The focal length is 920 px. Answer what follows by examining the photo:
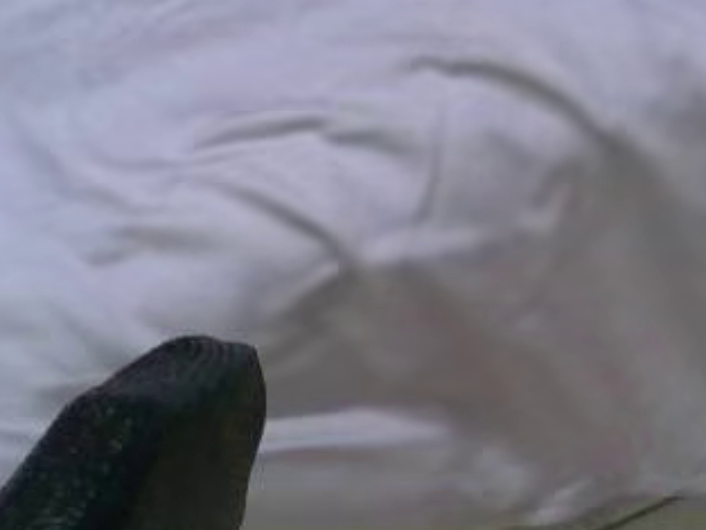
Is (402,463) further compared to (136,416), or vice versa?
(402,463)

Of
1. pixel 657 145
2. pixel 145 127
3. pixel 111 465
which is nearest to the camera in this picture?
pixel 111 465

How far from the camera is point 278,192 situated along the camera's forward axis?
0.374m

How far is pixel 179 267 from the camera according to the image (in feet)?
1.241

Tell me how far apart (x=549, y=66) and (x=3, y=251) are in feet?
0.773

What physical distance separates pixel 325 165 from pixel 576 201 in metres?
0.102

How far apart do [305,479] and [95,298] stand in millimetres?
116

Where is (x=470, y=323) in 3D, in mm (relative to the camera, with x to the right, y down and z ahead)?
(50, 25, 384)

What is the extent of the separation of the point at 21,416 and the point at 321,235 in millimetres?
140

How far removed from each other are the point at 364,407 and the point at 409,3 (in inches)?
6.87

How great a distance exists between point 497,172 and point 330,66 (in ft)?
0.280

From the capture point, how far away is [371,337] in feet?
1.260

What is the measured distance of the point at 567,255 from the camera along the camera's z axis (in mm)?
374

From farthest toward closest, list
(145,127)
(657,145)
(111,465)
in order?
(145,127) > (657,145) > (111,465)

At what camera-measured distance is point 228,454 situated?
0.307 feet

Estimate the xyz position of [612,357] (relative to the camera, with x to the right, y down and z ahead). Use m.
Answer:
(0.118, 0.043, 0.403)

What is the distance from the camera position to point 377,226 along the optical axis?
366 mm

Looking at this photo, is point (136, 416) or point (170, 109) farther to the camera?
point (170, 109)

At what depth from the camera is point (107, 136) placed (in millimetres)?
410

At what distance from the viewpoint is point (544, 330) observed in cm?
39.0

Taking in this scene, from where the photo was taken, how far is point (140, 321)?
1.244ft

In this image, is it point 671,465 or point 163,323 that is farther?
point 671,465

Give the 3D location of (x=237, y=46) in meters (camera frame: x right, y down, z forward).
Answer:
(-0.049, -0.095, 0.412)
